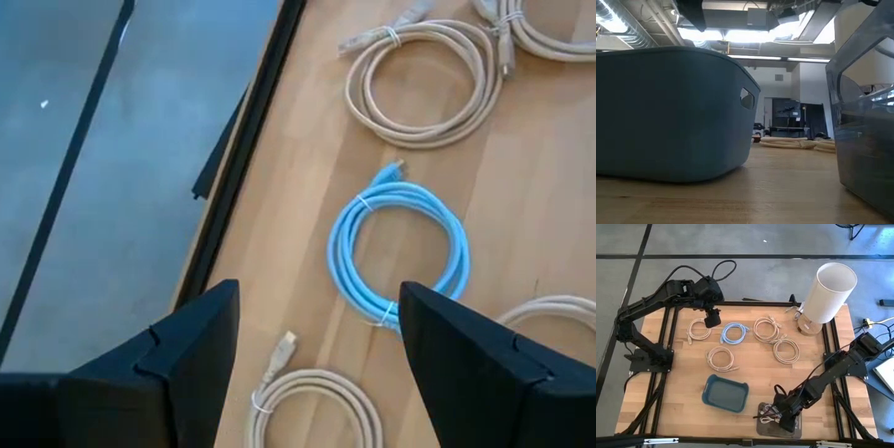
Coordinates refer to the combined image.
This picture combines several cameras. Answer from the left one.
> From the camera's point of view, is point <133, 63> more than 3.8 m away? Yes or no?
No
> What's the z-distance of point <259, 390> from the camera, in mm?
414 mm
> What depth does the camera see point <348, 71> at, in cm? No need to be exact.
46 cm
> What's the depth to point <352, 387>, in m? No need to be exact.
0.39 m
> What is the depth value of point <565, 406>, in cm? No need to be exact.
5 cm
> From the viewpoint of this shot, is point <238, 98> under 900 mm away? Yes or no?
No
